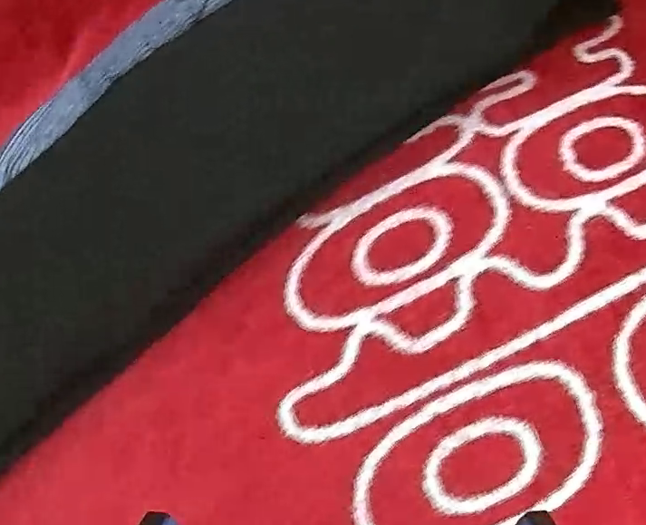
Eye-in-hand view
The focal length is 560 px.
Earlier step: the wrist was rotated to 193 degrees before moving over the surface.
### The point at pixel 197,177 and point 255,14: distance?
Roughly 10 centimeters.

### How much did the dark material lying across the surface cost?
The photo can't tell me what it cost.

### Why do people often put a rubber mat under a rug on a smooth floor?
It stops the rug from sliding when someone steps on it.

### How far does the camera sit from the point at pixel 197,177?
Roughly 22 centimeters.

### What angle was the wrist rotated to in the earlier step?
193 degrees

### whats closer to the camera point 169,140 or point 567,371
Point 567,371.

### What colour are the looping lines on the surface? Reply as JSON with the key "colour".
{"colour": "white"}

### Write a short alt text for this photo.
A dark piece of material with a blue-grey edge lies across a red surface with white looping line designs.

